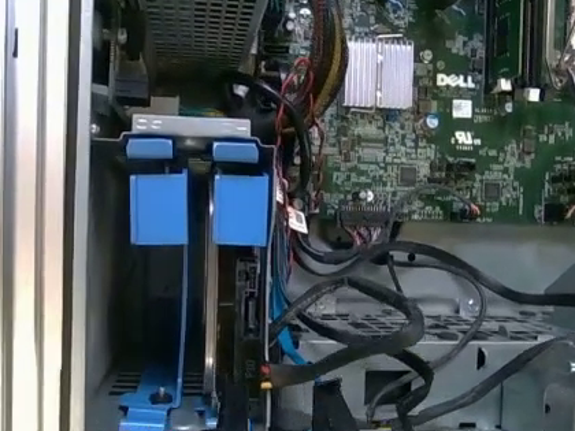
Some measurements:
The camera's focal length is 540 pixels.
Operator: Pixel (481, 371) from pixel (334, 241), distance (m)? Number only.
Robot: 0.120
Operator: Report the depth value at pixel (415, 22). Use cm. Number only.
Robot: 36.4
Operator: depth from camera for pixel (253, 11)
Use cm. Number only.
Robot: 23.1
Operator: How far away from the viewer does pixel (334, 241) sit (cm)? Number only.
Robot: 35.9
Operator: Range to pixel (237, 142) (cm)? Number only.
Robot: 20.0
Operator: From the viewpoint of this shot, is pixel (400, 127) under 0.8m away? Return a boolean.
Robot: True
